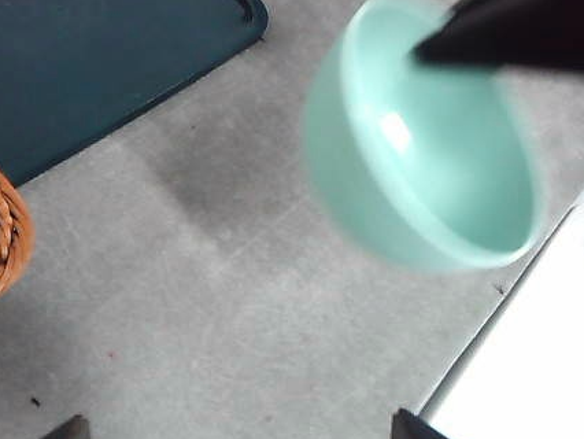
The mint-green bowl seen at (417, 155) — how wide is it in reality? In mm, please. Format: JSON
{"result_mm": 111}
